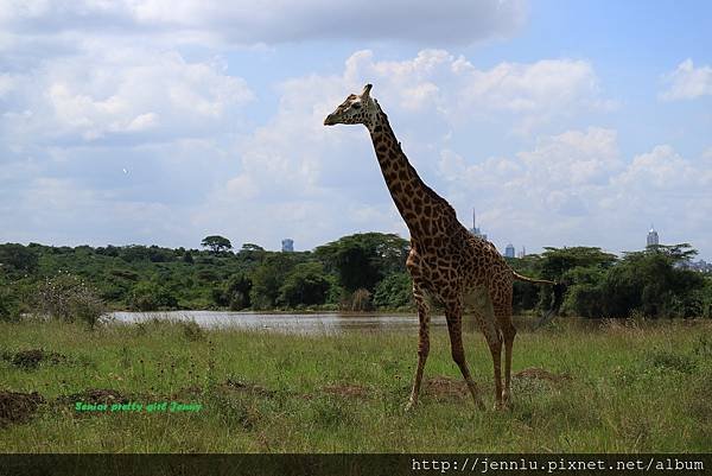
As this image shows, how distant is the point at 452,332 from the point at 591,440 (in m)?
2.31

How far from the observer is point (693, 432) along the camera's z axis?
6.84 m

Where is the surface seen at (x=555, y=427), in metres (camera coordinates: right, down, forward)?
(1.75, 1.66, 7.19)

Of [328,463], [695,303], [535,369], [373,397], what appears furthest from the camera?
[695,303]

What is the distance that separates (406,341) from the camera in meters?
15.5

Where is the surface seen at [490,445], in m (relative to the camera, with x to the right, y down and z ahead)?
(1.08, 1.67, 6.62)

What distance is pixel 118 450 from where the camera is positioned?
5.92 metres

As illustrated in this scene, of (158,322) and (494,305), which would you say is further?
(158,322)

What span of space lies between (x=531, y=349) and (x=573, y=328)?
17.8 feet

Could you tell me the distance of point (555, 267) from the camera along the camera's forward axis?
142 ft

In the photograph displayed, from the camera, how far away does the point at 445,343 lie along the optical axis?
15.4 metres

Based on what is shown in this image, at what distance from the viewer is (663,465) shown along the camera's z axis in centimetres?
577

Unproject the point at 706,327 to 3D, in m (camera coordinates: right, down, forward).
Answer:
(7.06, 1.79, 16.59)

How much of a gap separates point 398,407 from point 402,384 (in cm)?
188

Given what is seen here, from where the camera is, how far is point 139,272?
201 feet

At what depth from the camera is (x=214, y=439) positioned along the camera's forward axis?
634 centimetres

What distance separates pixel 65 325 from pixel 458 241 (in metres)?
11.4

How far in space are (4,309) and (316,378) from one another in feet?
40.8

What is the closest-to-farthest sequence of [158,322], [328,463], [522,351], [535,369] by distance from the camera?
1. [328,463]
2. [535,369]
3. [522,351]
4. [158,322]

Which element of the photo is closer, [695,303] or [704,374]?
[704,374]

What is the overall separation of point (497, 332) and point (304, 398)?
2263 mm

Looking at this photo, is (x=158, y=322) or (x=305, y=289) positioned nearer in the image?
(x=158, y=322)

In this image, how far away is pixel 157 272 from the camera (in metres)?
64.7
